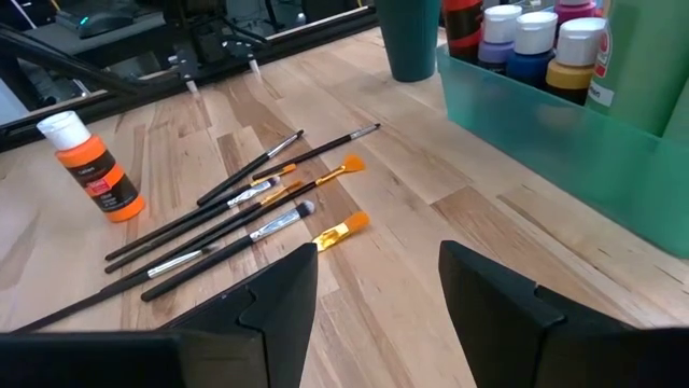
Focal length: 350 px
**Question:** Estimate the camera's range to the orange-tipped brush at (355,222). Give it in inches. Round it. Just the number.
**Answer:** 10

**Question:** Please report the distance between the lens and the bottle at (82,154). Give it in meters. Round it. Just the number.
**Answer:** 0.28

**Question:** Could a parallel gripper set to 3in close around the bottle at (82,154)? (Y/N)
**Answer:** Y

